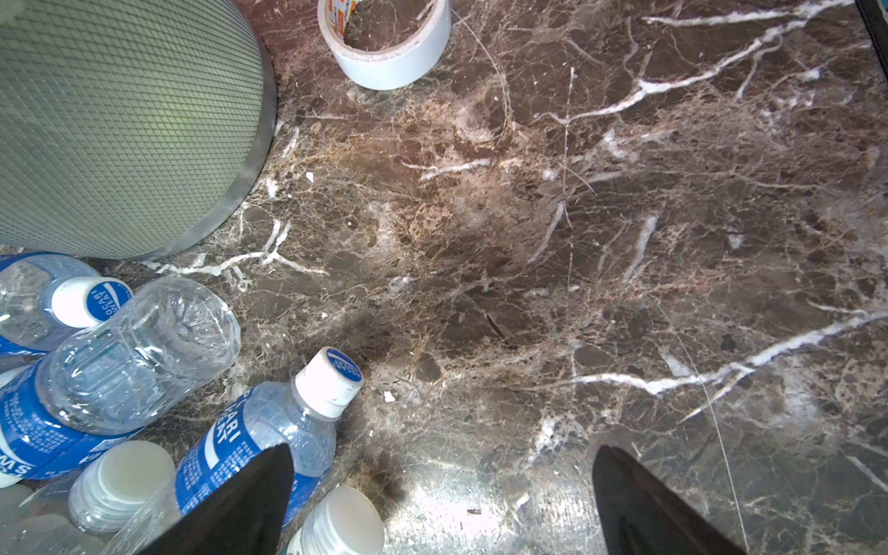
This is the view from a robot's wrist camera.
If this image were projected onto a thin screen and watched from in front of the screen, would the blue-labelled bottle at [125, 368] appear to the left or right of the white-labelled bottle at [343, 528]?
left

Is the blue-labelled bottle at [125, 368] less or more of a hazard to an arm working on the right side of the view than to one on the left?
less

A caption banner slides in from one edge of the photo. From which edge, top or bottom, must it come to cover the white-labelled bottle at [343, 528] before the blue-labelled bottle at [125, 368]?
bottom

